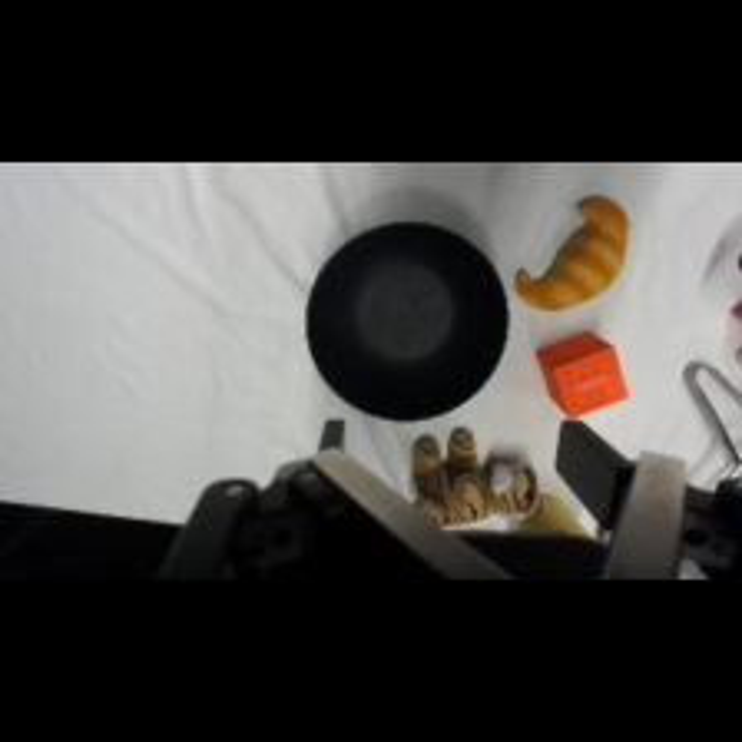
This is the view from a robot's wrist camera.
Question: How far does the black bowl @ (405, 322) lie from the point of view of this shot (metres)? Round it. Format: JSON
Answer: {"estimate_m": 0.40}

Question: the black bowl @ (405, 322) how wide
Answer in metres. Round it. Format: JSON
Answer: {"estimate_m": 0.17}

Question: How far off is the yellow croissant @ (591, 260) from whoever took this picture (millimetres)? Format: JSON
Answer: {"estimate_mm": 355}

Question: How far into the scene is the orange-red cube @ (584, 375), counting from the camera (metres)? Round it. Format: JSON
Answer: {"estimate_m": 0.37}

